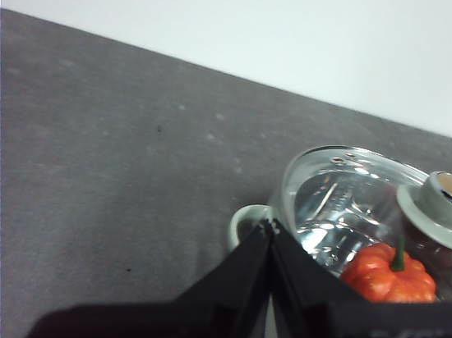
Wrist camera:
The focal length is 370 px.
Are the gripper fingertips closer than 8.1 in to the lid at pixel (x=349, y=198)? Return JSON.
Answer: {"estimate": false}
